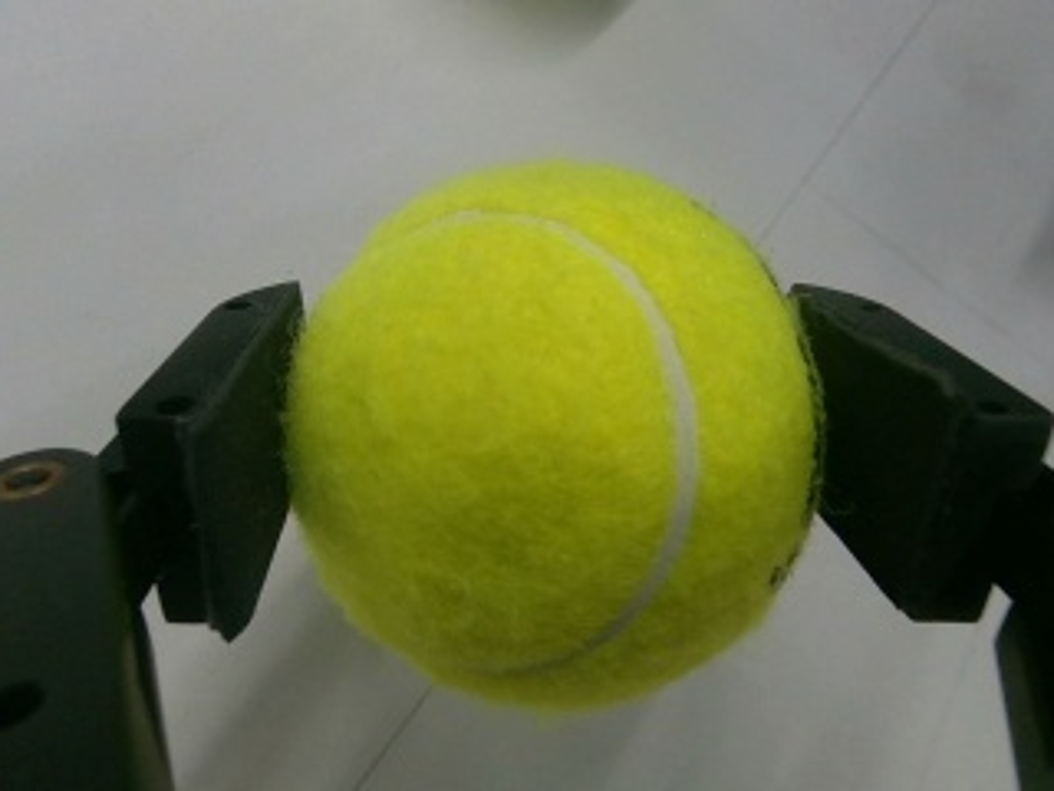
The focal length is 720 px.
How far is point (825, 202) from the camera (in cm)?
20.3
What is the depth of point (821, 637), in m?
0.15
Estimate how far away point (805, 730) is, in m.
0.14
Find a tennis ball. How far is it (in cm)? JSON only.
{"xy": [551, 416], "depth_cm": 7.7}
